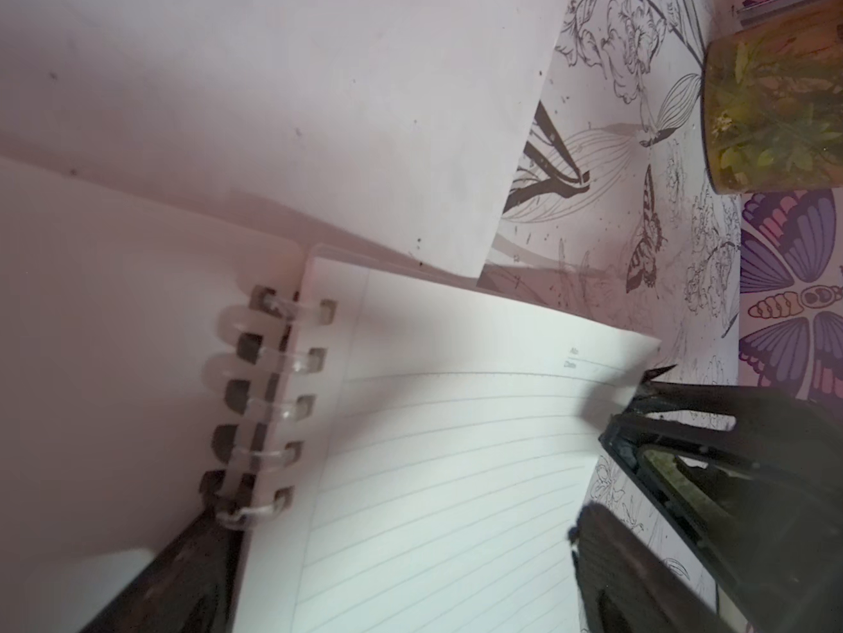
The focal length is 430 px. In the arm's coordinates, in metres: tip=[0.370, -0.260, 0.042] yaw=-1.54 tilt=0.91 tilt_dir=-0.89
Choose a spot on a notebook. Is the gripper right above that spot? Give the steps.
Notebook: at (39, 312)
Going straight down, the gripper lands at: (348, 493)
Gap right in the image ≈ -0.061 m
Gap up in the image ≈ 0.046 m
Image right, in the arm's axes = (cos(yaw), sin(yaw)) = (cos(-1.54), sin(-1.54)) = (0.031, -1.000)
Image up, in the arm's axes = (-sin(yaw), cos(yaw)) = (1.000, 0.031)
Move = gap right * image right + gap up * image up = -0.061 * (0.031, -1.000) + 0.046 * (1.000, 0.031) = (0.044, 0.062) m
New position = tip + move = (0.370, -0.260) + (0.044, 0.062) = (0.414, -0.198) m
Distance to move = sqrt(0.044^2 + 0.062^2) = 0.076 m
Lined up (within 0.02 m)? 0.076 >= 0.02, so no
